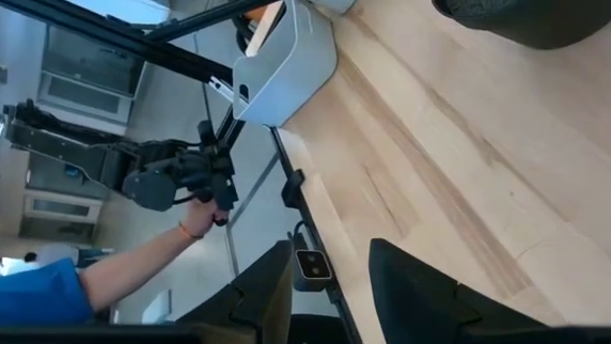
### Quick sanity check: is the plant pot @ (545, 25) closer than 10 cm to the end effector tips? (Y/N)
N

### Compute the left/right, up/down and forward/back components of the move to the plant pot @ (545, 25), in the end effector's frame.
15.7 cm right, then 8.1 cm up, then 16.1 cm forward

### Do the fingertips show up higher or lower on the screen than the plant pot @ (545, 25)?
lower

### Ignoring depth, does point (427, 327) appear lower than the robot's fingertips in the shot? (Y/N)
Y

